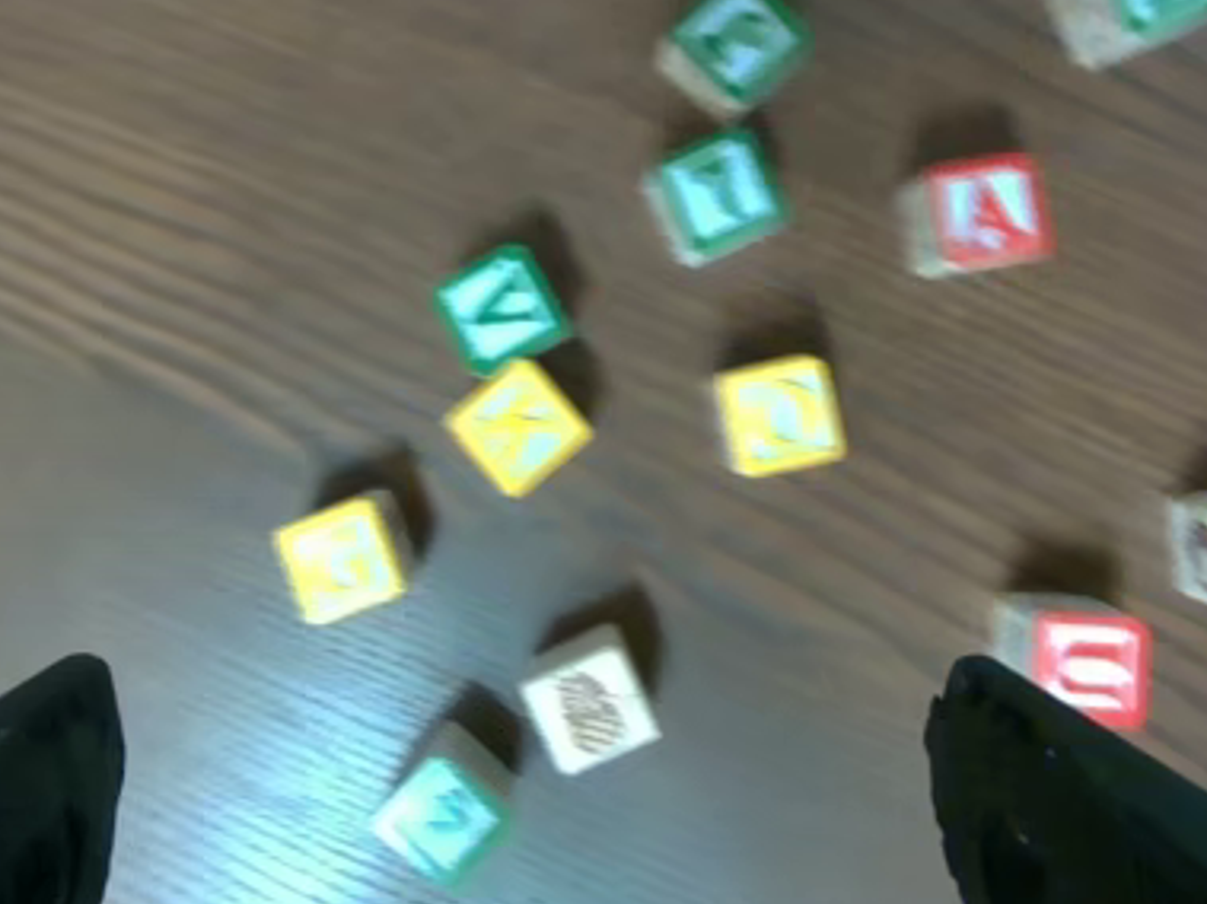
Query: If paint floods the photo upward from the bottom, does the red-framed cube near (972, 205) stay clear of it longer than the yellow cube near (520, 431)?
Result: Yes
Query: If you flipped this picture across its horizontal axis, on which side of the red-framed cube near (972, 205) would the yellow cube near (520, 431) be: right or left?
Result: Left
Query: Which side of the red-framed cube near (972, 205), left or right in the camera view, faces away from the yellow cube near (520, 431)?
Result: Right
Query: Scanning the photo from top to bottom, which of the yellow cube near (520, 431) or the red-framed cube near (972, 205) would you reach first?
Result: The red-framed cube
